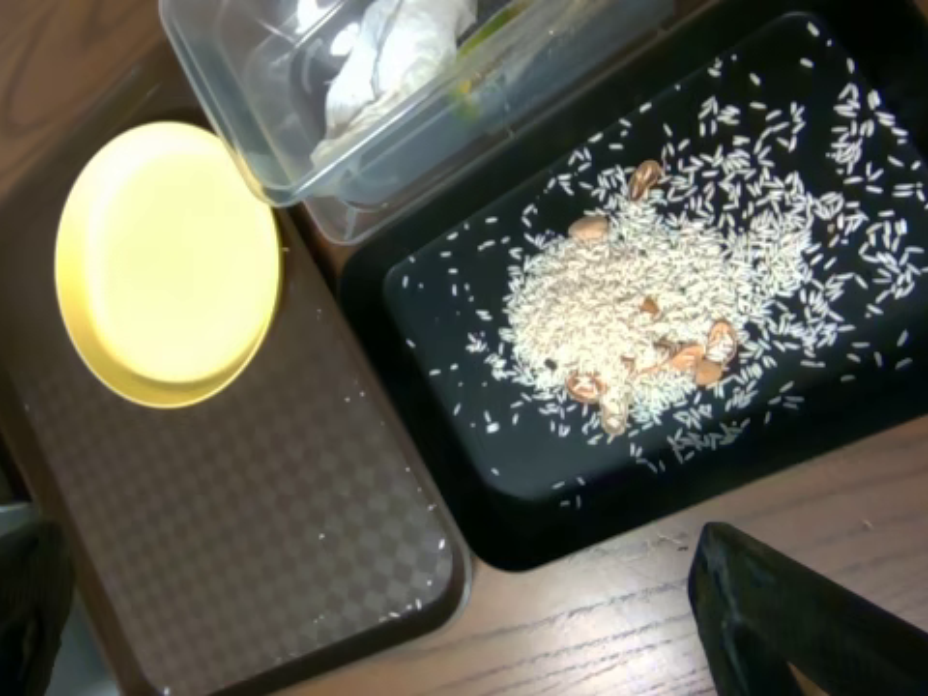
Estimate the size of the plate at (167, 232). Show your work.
True size ≈ 18.6 cm
Edge pixels: (167, 122), (167, 406)
Apparent size = 406 - 122 = 284 px
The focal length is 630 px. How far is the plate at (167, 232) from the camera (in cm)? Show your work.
Distance = focal length × true size / apparent size = 630 × 18.6 / 284 = 41.3 cm
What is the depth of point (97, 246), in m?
0.446
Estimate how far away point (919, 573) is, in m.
0.278
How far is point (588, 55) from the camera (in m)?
0.305
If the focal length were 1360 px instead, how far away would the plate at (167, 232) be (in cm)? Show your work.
Distance = focal length × true size / apparent size = 1360 × 18.6 / 284 = 89.1 cm
